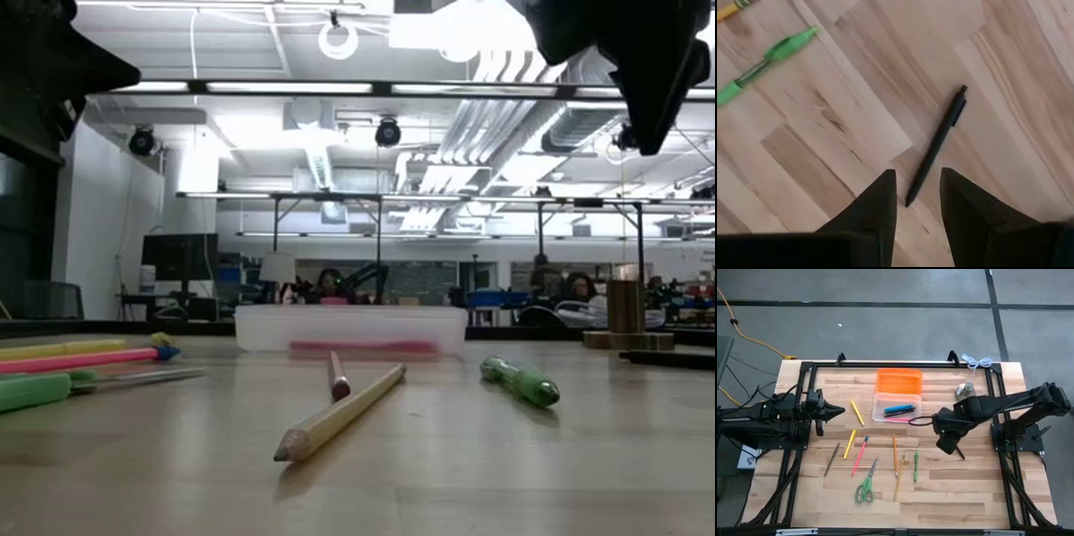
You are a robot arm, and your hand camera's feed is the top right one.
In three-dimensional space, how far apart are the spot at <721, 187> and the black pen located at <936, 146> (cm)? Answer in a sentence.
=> The direct distance between the spot at <721, 187> and the black pen located at <936, 146> works out to 24.6 centimeters.
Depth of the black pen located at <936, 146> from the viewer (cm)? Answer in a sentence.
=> The z-distance from the camera to the black pen located at <936, 146> is 25.9 centimeters.
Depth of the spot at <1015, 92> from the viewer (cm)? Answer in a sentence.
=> The spot at <1015, 92> sits 24.8 centimeters from the camera.
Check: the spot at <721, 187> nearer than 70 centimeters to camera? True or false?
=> true
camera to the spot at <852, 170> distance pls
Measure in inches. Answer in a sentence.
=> The spot at <852, 170> sits 10.7 inches from the camera.
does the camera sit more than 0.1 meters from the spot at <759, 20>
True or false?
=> true
